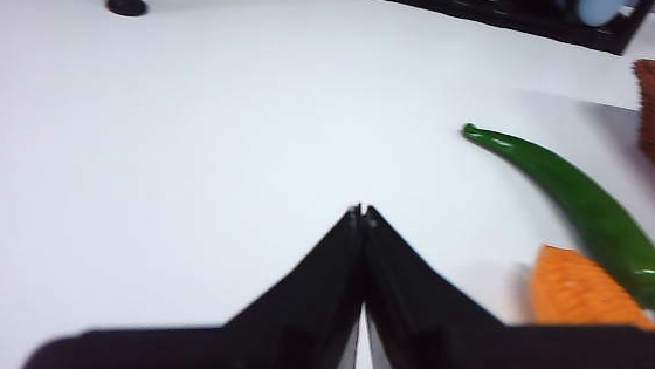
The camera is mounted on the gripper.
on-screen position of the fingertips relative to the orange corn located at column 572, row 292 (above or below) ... above
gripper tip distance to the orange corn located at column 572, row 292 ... 0.152 meters
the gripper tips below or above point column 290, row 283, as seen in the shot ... above
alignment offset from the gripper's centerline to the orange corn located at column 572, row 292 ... right 0.095 meters; down 0.086 meters
